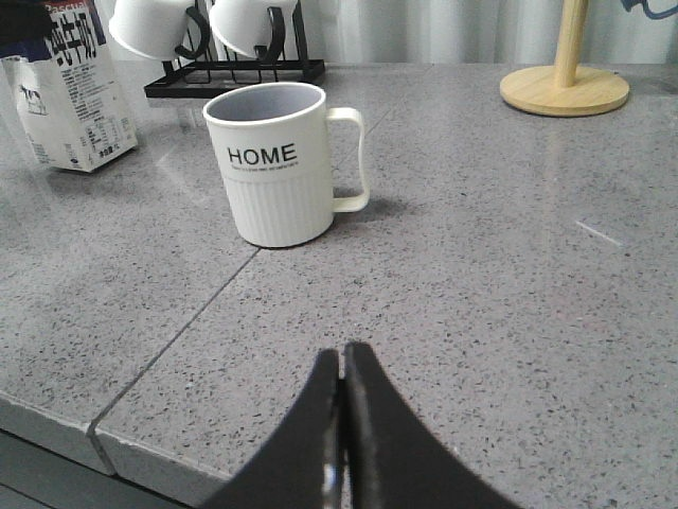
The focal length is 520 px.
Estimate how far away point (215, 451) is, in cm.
24.3
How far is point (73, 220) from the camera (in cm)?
44.5
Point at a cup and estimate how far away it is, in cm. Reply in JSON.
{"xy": [267, 127], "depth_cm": 32.1}
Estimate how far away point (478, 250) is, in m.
0.350
